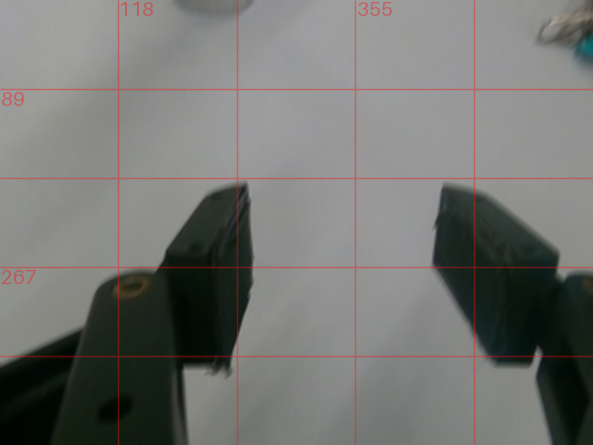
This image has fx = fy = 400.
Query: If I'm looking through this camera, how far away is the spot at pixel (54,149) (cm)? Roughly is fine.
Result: 20
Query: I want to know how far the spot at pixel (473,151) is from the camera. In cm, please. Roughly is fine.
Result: 21
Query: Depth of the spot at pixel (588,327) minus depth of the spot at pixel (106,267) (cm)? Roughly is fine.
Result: -12
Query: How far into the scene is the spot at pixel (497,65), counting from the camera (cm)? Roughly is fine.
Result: 23
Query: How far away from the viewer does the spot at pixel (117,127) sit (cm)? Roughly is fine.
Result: 21
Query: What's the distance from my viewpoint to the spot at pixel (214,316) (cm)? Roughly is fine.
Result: 8
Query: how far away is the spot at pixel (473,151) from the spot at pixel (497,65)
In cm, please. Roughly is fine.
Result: 6
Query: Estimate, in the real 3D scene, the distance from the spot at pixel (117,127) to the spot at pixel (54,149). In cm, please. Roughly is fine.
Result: 3
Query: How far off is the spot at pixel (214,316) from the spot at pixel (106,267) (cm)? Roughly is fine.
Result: 12
